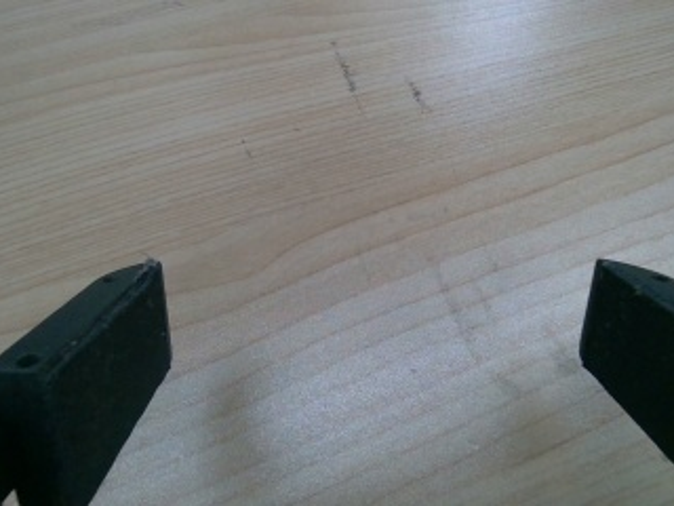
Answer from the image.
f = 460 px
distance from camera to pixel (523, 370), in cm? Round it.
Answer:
12 centimeters
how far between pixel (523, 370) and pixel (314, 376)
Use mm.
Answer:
53 millimeters
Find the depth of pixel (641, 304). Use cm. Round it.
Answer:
7 centimeters
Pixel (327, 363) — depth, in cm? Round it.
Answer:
12 centimeters
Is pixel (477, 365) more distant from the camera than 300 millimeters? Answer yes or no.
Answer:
no
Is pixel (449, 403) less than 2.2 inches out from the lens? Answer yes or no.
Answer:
no
